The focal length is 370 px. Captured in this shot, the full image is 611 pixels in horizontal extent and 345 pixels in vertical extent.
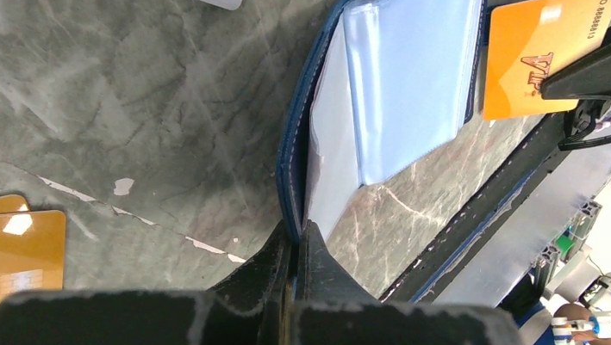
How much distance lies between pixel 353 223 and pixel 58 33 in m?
0.175

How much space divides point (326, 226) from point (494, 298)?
64.1cm

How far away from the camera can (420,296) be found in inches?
14.73

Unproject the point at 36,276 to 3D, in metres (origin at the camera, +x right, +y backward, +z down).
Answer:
(-0.089, -0.123, 0.034)

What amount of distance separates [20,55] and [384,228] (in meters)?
0.217

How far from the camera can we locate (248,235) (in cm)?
17.6

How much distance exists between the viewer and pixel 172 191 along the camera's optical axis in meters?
0.139

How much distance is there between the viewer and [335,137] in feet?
0.520

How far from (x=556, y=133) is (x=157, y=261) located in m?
0.381

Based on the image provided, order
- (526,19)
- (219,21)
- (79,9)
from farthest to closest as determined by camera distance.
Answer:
(526,19) > (219,21) > (79,9)

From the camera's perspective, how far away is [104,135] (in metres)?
0.114

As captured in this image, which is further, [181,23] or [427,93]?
[427,93]

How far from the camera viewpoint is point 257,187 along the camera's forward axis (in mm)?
163

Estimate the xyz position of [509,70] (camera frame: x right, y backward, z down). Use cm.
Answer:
(11.5, -20.7, -5.7)

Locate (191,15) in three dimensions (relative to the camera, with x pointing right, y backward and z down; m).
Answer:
(-0.033, -0.110, -0.046)

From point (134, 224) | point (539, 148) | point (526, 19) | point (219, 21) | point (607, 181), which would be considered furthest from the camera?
point (607, 181)

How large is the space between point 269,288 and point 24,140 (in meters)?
0.079

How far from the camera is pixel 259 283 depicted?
0.083m

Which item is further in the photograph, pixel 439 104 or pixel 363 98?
pixel 439 104

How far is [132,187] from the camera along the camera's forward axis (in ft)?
0.422

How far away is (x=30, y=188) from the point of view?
11.0 centimetres

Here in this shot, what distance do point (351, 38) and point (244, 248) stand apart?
106 mm
